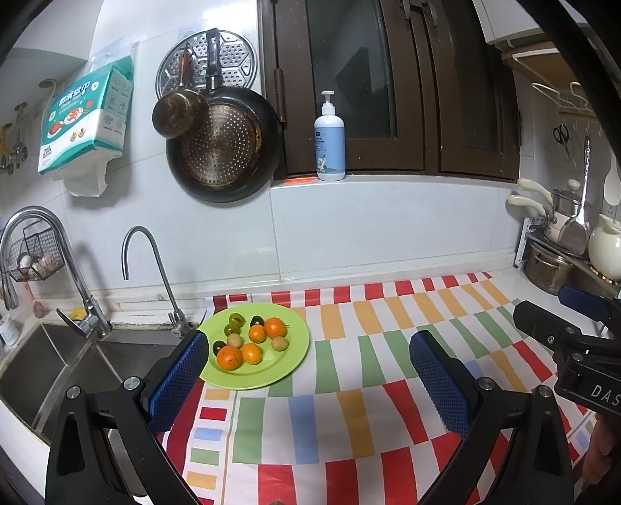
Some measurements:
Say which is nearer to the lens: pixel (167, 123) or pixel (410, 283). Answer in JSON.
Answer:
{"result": "pixel (167, 123)"}
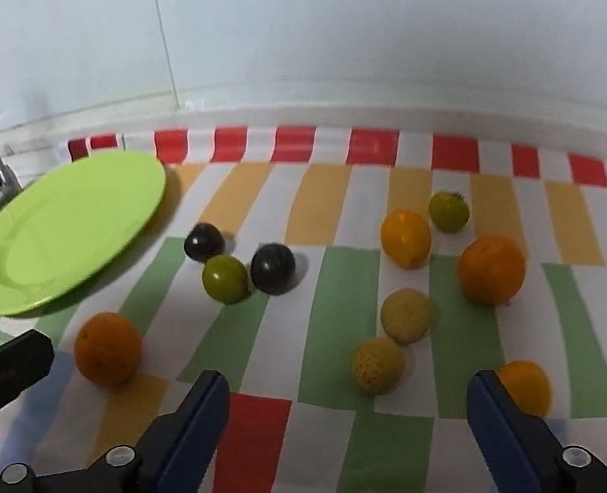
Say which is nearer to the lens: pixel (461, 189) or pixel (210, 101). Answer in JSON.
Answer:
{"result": "pixel (461, 189)"}
